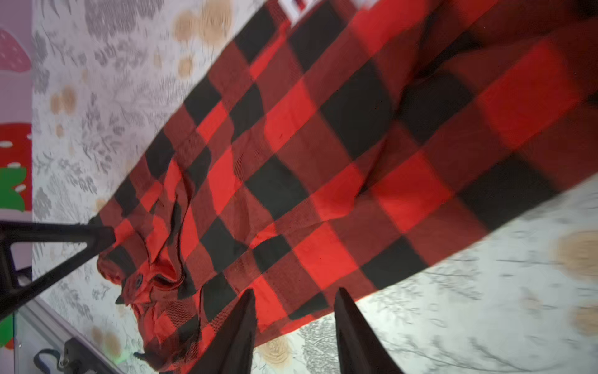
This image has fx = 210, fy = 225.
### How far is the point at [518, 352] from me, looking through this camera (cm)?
approx. 14.6 cm

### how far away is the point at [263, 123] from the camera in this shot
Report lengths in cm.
approx. 16.1 cm

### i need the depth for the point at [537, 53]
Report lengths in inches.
approx. 4.4 in

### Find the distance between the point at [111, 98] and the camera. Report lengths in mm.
approx. 279 mm

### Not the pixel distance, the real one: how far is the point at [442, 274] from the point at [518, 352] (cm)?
approx. 6.4 cm

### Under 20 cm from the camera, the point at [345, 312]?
yes

